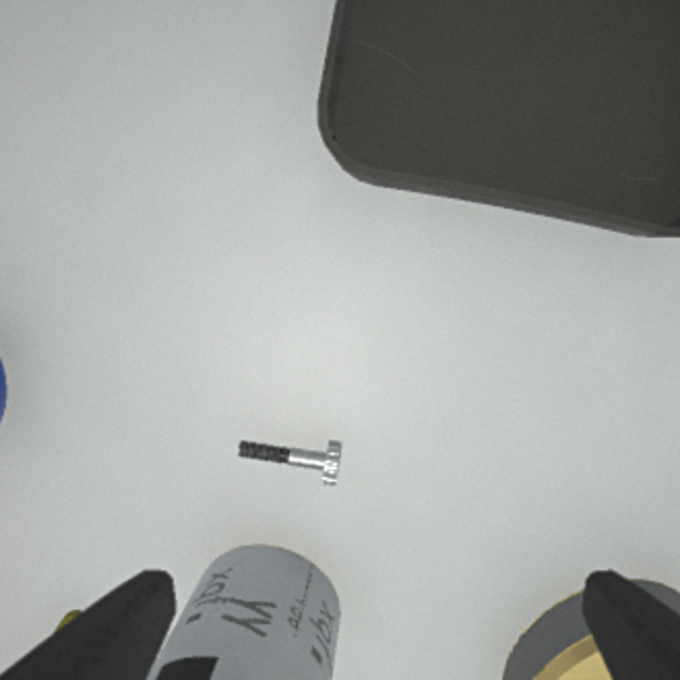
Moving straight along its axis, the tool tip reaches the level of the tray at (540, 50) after 8 cm.
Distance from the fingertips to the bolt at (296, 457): 8 cm.
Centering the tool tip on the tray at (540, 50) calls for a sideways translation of 5 cm to the right.
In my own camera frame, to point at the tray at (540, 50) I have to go up.
